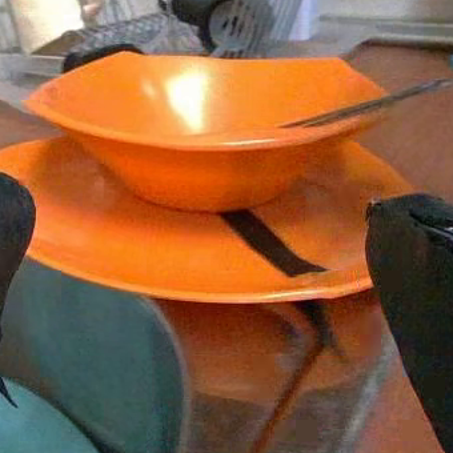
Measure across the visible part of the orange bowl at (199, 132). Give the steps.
Real size: about 12.2 cm
Endpoints: (62, 129), (348, 136)
Size in the image = sqrt((348 - 62)^2 + (136 - 129)^2) = 286 px
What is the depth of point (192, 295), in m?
0.19
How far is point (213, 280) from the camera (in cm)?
21.4
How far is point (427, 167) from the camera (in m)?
0.35
